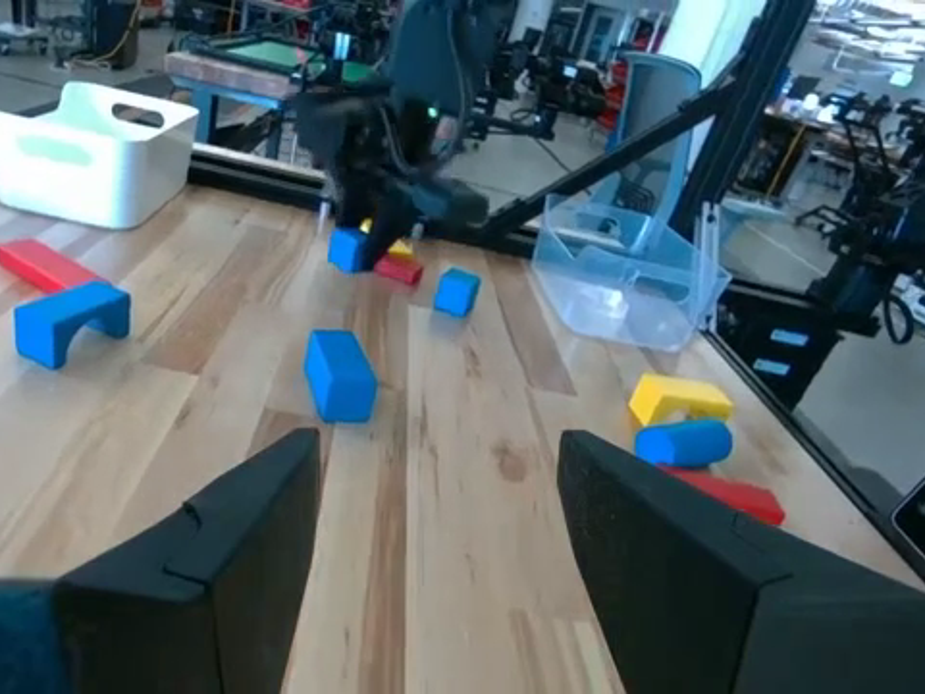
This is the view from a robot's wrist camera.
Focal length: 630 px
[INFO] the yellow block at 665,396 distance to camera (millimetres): 447
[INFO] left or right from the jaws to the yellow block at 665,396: right
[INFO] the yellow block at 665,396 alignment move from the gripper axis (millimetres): 184 to the right; 126 down
